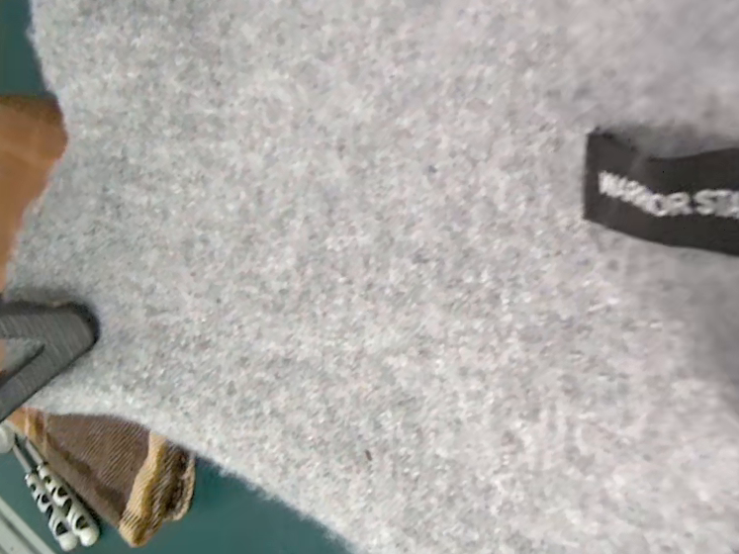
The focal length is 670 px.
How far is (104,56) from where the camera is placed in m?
0.24

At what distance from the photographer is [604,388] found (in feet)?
0.50

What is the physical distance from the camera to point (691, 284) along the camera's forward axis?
0.13m

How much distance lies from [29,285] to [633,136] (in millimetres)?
221

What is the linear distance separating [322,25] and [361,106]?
0.03 meters

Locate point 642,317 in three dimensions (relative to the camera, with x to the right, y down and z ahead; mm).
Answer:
(62, 9, 142)

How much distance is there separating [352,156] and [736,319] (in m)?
0.12

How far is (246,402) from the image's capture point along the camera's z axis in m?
0.23

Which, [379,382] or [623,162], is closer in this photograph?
[623,162]

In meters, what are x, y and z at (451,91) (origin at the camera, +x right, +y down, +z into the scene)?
(0.022, -0.045, 0.172)

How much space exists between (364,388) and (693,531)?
0.10 m

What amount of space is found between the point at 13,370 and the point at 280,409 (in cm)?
9.7

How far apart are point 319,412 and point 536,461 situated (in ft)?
0.25

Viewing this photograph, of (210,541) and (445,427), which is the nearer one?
(445,427)

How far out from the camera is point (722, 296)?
13.0 cm

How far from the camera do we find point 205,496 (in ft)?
1.54

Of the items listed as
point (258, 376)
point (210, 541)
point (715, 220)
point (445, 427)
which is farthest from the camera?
point (210, 541)

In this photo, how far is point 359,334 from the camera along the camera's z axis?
0.21 metres

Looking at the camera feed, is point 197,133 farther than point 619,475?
Yes

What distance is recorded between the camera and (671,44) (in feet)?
0.42

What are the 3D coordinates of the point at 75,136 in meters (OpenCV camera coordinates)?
(-0.100, -0.047, 0.260)

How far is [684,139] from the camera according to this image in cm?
13.0

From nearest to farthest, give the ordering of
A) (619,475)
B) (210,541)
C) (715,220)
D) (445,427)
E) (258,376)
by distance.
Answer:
(715,220) < (619,475) < (445,427) < (258,376) < (210,541)
